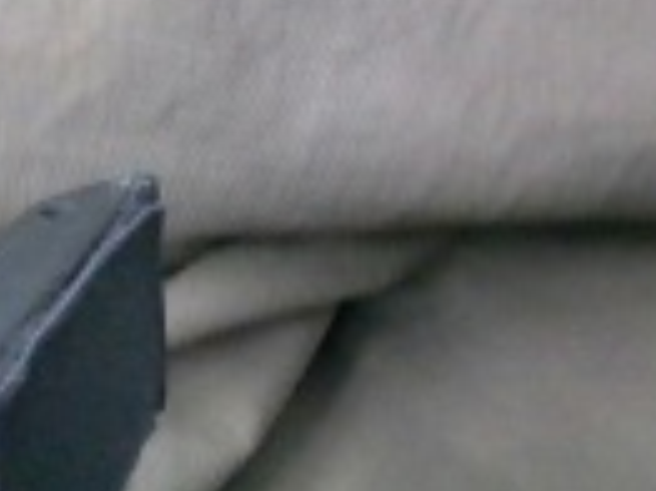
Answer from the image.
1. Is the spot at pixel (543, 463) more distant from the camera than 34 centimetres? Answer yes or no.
no
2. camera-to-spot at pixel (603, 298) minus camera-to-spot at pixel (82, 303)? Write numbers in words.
eight centimetres
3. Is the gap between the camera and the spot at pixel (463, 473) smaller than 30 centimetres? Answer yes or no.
yes
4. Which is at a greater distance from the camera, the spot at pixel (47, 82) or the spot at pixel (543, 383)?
the spot at pixel (543, 383)
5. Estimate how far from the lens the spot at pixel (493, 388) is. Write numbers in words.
sixteen centimetres
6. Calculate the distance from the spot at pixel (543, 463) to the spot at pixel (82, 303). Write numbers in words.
nine centimetres
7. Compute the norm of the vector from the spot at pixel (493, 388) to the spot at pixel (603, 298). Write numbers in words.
two centimetres
